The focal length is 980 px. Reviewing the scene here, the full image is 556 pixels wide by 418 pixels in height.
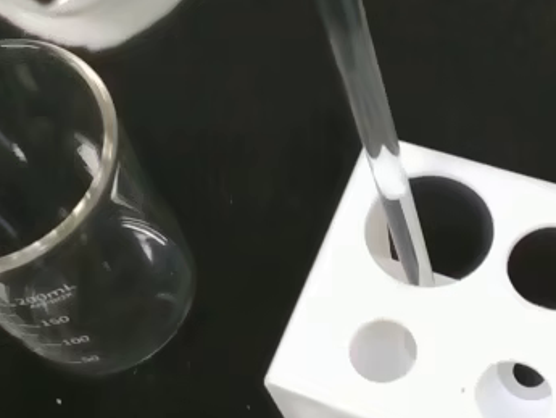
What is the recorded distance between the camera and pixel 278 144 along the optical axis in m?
0.35

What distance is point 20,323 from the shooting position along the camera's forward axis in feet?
0.91

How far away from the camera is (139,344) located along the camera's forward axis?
31.3 centimetres

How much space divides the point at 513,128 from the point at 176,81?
0.12 m

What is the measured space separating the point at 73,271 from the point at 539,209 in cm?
11.9

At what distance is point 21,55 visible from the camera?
0.27 m

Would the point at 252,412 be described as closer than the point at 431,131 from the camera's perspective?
Yes

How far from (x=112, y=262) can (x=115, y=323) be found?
3.2 centimetres

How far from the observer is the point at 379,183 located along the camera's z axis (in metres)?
0.24

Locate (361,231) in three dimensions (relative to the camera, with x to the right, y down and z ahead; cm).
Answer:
(2.0, 0.5, 23.7)

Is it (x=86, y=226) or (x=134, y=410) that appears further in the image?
(x=134, y=410)

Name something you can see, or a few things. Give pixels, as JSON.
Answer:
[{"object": "beaker", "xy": [21, 221]}, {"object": "white rack", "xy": [539, 391]}, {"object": "glass rod", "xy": [358, 99]}]

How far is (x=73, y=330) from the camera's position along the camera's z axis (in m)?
0.28

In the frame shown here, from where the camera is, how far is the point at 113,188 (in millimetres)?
250

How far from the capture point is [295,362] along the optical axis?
225 millimetres

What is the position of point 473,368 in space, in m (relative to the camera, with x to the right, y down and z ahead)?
(0.043, 0.036, 0.218)

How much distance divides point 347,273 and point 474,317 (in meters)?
0.03

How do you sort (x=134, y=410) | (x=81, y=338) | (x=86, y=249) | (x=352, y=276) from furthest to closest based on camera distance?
(x=134, y=410), (x=81, y=338), (x=86, y=249), (x=352, y=276)
